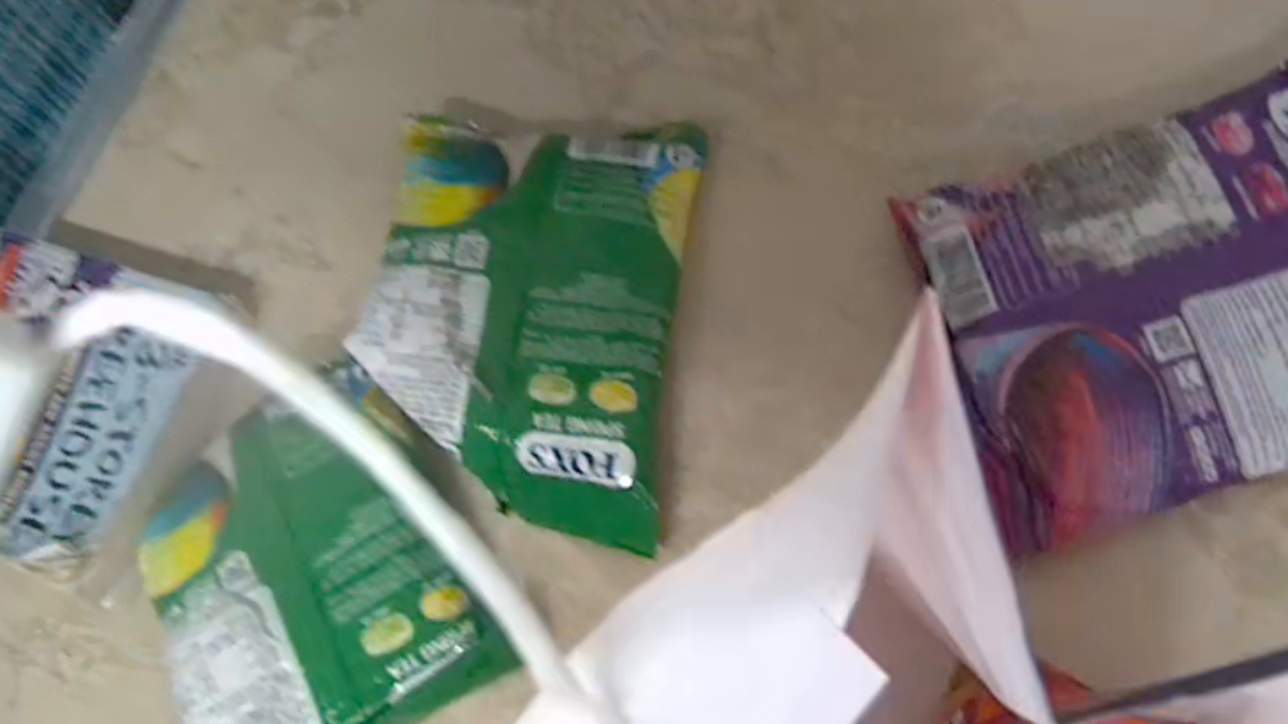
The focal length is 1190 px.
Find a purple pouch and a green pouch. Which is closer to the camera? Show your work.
Purple pouch: pixel (1172, 288), depth ≈ 39.5 cm
Green pouch: pixel (515, 332), depth ≈ 45.8 cm
Comparison: 39.5 < 45.8
Closer: purple pouch
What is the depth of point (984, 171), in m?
0.461
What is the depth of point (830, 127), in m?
0.489
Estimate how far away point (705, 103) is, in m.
0.511
